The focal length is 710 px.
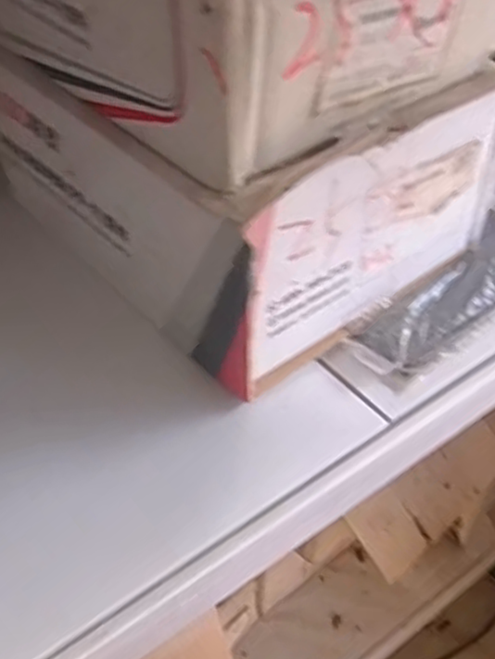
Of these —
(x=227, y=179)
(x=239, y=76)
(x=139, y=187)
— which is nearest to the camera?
(x=239, y=76)

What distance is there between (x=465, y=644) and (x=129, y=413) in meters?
0.587

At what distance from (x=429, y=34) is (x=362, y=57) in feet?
0.162

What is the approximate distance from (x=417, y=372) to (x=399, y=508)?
0.282 metres

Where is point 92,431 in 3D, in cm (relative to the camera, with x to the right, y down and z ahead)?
(-14.0, 9.2, 63.5)

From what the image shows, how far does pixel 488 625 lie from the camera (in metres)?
0.923

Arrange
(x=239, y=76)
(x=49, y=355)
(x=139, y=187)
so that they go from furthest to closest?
(x=49, y=355)
(x=139, y=187)
(x=239, y=76)

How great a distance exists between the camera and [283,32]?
0.308 m

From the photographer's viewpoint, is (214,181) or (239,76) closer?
(239,76)

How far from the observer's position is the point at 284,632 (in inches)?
31.71

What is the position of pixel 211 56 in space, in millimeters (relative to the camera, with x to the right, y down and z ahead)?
(-15, -113, 304)

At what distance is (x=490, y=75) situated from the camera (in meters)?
0.434

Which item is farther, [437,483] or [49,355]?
[437,483]

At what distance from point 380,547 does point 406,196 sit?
0.367m

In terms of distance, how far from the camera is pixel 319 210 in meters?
0.384

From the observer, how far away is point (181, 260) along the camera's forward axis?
39.2 centimetres

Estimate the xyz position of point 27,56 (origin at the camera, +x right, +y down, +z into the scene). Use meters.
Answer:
(-0.136, -0.168, 0.448)

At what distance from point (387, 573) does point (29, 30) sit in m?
0.532

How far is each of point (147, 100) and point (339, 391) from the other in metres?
0.202

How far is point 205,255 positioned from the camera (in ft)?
1.204

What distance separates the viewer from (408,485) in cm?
69.1

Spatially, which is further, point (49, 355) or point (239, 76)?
point (49, 355)

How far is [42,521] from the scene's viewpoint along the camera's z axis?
0.624 metres
